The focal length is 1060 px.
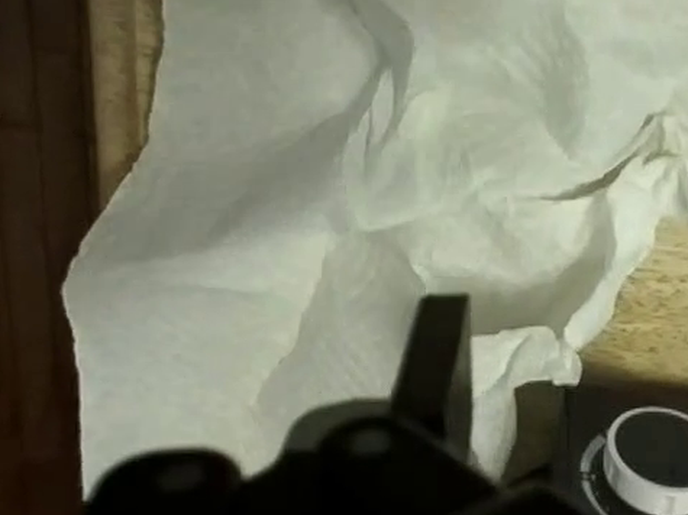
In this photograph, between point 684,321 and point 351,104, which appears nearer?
point 351,104

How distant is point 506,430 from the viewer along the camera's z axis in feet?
1.374

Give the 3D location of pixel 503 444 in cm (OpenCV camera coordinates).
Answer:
(6.3, 7.4, 41.8)

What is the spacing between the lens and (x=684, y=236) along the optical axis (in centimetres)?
40.3

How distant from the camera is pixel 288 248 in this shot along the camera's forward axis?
1.301 ft

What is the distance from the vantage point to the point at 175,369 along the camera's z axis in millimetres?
453

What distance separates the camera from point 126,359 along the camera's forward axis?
44.7 cm

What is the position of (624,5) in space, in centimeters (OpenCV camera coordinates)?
(8.8, -8.1, 32.5)

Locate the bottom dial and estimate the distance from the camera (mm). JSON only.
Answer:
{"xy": [662, 462], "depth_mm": 359}

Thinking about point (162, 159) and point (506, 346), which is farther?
point (162, 159)

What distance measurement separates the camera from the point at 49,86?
1.474 metres

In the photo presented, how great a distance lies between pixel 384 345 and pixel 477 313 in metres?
0.052

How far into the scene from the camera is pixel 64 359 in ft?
5.521

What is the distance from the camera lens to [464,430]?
0.487ft

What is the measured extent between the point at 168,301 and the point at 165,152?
0.057m

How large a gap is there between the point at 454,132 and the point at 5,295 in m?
1.378

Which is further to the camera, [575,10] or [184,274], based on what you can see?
[184,274]

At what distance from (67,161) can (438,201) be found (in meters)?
1.224
